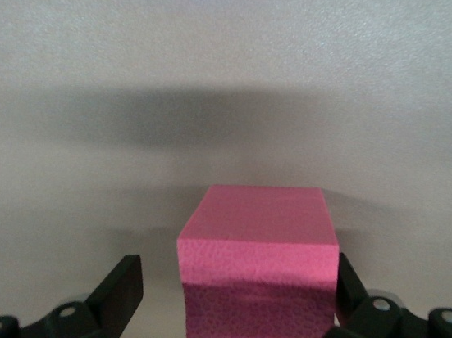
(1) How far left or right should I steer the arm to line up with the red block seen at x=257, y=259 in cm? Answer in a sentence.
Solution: Laterally, the red block seen at x=257, y=259 lies away from the gripper tips by 1.1 cm right.
